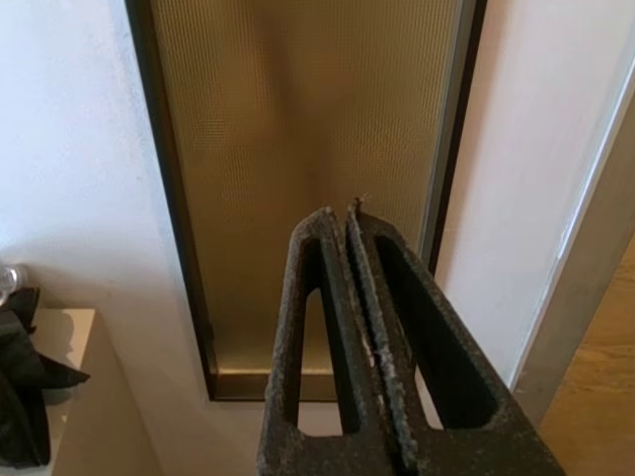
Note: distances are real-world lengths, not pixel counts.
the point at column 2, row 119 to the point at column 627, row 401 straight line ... 131.3 centimeters.
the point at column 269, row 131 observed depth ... 57.7 centimeters.
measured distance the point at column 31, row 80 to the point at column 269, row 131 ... 21.3 centimeters.
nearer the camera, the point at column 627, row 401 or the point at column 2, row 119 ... The point at column 2, row 119.
